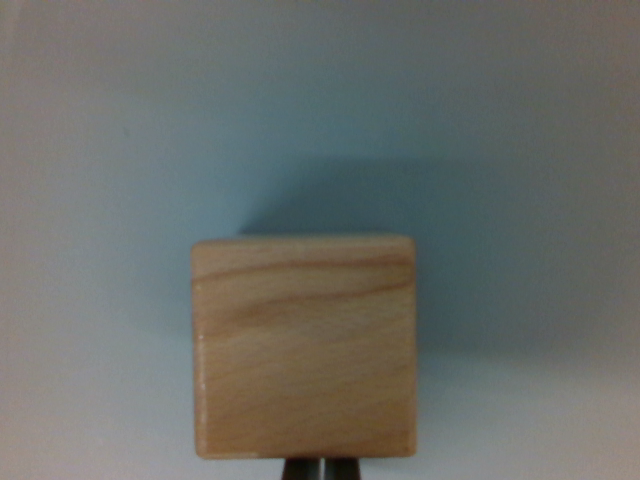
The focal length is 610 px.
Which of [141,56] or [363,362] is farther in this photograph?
[141,56]

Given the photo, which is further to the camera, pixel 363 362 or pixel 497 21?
pixel 497 21

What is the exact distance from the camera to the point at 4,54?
0.16 metres

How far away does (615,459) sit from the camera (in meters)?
0.16

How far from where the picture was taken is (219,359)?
0.384 feet

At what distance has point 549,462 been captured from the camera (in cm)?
16.3

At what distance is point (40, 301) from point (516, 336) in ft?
0.41

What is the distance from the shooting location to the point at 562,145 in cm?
15.7

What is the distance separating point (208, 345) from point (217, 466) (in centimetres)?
6.2

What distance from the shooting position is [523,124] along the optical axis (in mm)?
157

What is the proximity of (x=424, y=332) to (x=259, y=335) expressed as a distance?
0.06 m

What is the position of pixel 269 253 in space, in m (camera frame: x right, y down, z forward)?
(-0.010, 0.001, 0.116)

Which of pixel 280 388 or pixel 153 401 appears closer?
pixel 280 388

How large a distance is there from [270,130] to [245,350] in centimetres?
6.6

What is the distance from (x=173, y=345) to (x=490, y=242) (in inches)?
3.47

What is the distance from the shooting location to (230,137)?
0.16 m

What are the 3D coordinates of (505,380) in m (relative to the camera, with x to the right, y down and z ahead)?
(0.048, 0.035, 0.162)

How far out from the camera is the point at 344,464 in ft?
0.41

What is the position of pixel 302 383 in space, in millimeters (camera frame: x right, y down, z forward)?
(-4, 26, 117)

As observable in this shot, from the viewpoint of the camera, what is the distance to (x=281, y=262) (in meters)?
0.12

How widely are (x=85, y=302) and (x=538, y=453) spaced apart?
0.415 ft
